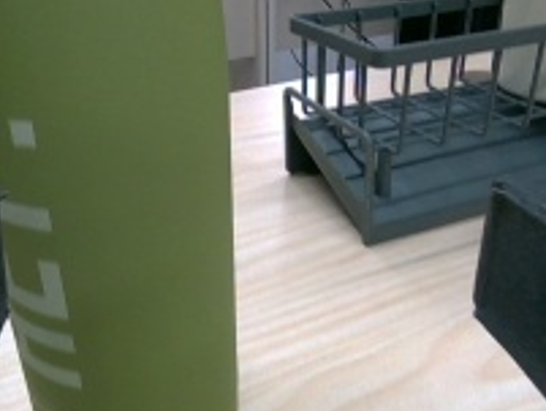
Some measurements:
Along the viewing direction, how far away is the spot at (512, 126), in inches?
Around 15.3 in.
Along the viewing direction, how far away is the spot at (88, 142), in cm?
Looks like 12.6 cm.
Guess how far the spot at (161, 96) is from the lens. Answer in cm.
Roughly 12.9 cm from the viewpoint.
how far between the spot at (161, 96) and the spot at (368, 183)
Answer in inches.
They're about 7.8 in apart.
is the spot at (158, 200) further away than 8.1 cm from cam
yep
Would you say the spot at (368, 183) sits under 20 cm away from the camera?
nope
